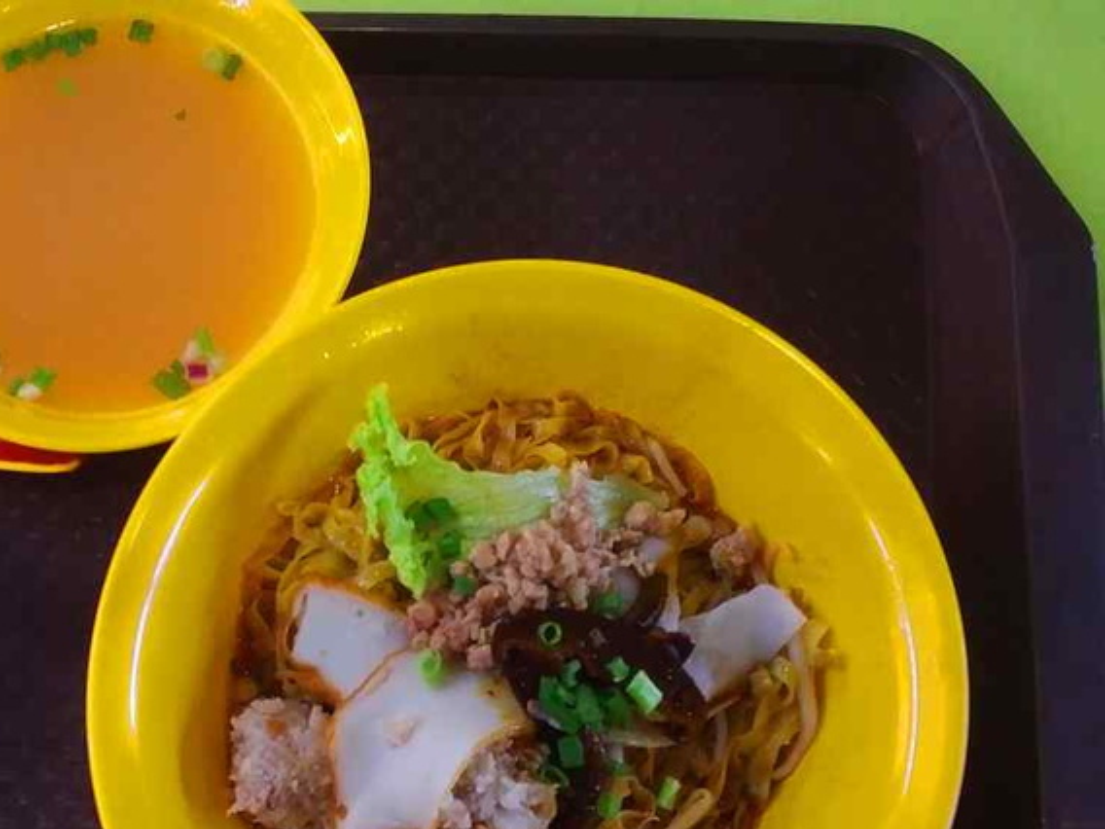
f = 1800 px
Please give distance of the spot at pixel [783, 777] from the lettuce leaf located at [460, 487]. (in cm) 12
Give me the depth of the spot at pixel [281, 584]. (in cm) 49
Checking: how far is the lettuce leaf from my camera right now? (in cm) 47
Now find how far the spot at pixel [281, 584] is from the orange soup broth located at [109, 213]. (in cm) 13
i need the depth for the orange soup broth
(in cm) 54
